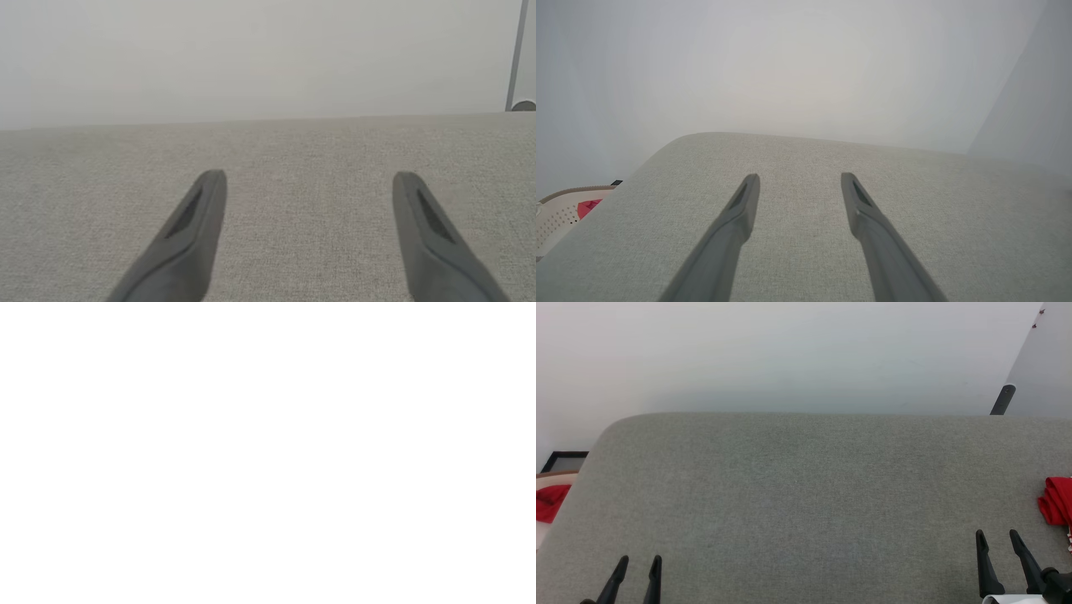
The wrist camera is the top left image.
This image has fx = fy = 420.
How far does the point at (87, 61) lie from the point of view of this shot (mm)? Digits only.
681
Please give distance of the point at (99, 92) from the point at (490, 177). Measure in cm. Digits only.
60.3
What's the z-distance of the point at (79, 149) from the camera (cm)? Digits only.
46.9
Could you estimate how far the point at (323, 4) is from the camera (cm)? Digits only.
58.3
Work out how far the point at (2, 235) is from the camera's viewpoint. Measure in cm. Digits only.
35.3
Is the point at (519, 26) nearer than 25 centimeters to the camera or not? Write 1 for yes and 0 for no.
0
